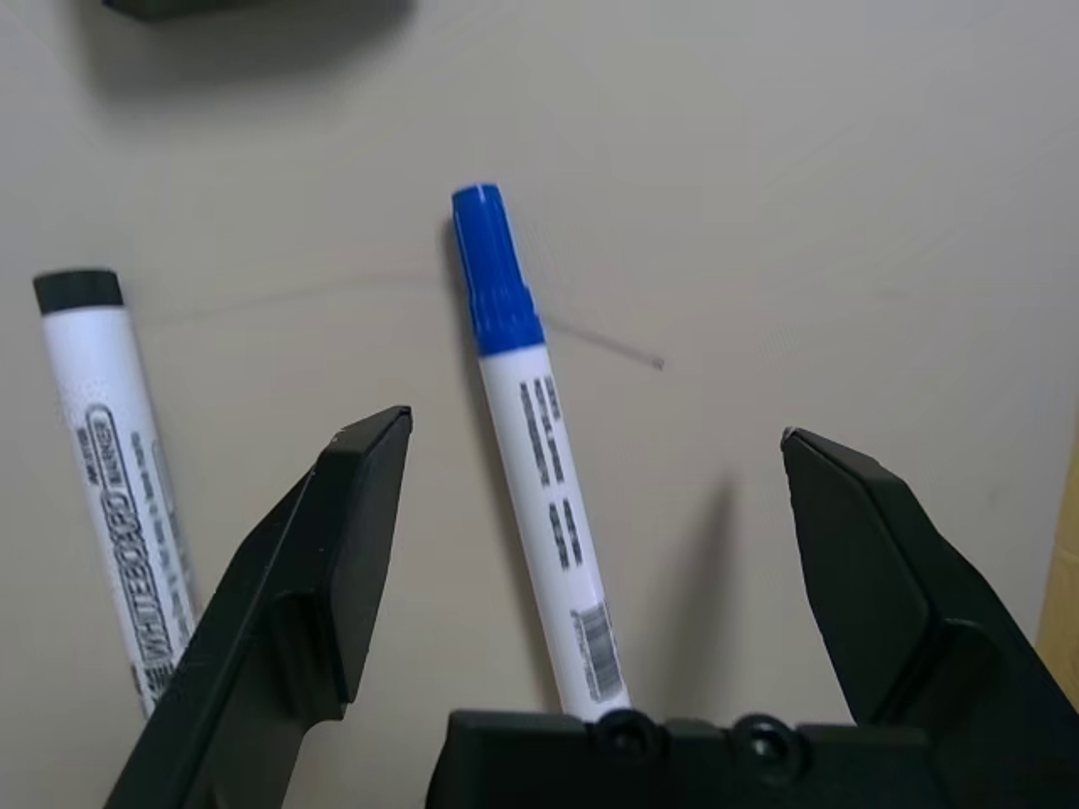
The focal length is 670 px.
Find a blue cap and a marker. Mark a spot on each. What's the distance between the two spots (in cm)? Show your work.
Blue cap: pixel (499, 299), depth ≈ 13.1 cm
Marker: pixel (515, 363), depth ≈ 13.1 cm
Difference in the image plane ≈ 1.3 cm
Depth difference = 13.1 − 13.1 = 0.0 cm
Total distance = √(difference in the image plane² + depth difference²) = √(1.3² + 0.0²) = 1.3 cm
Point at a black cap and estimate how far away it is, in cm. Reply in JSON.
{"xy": [61, 290], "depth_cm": 12.1}
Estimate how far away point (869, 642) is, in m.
0.089
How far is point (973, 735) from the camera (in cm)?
7.4
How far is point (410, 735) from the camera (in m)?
0.146
